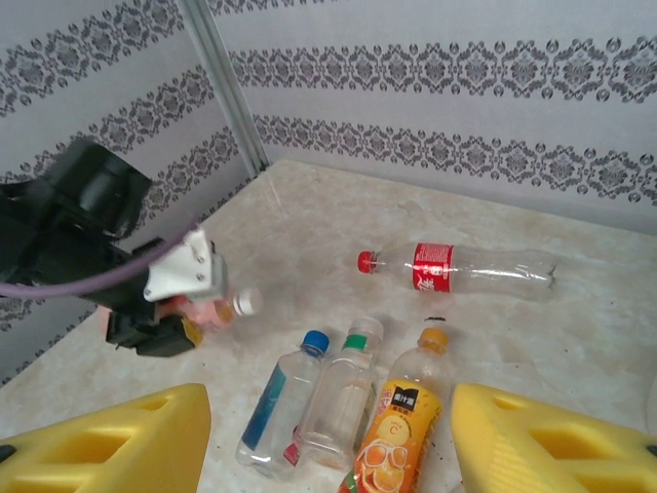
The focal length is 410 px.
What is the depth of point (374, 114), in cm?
68.1
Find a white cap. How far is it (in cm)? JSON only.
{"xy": [247, 300], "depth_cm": 42.8}
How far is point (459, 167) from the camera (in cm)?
64.8
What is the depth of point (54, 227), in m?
0.32
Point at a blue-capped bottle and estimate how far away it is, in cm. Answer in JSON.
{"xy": [268, 451], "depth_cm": 40.1}
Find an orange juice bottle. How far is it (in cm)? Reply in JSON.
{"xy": [416, 390], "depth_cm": 38.2}
